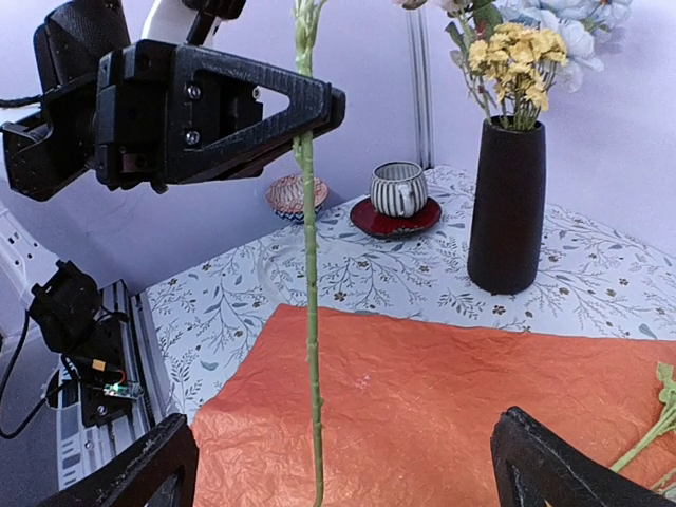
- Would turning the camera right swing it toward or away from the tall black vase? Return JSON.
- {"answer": "toward"}
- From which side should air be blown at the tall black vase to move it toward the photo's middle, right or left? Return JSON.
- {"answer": "right"}
